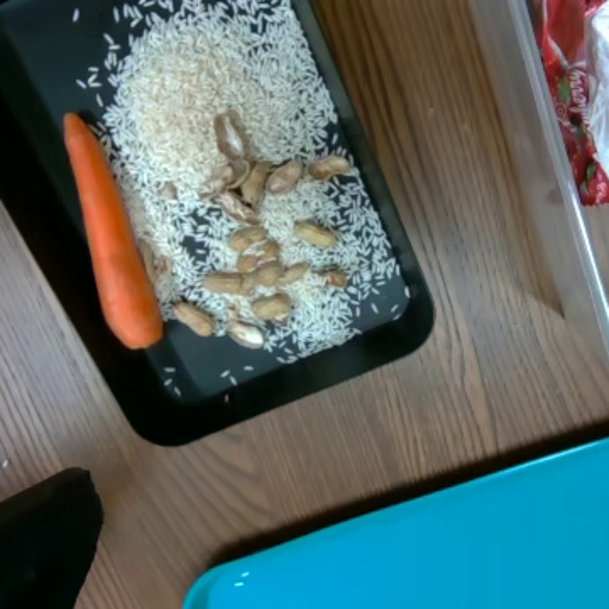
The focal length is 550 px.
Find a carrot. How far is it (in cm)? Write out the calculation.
Pixel: (126, 290)
Endpoints: (65, 116), (144, 346)
Span in pixels = sqrt((144 - 65)**2 + (346 - 116)**2) = 243 px
Physical span ~ 13.4 cm
Distance from the camera = focal length * physical span / span in pixels = 550 * 13.4 / 243 = 30.3 cm
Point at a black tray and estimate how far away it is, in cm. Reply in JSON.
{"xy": [181, 403], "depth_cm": 35.2}
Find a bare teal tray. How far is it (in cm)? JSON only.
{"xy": [501, 542], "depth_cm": 38.4}
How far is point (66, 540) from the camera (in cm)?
8.5
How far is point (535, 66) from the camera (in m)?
0.22
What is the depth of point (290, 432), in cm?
36.1
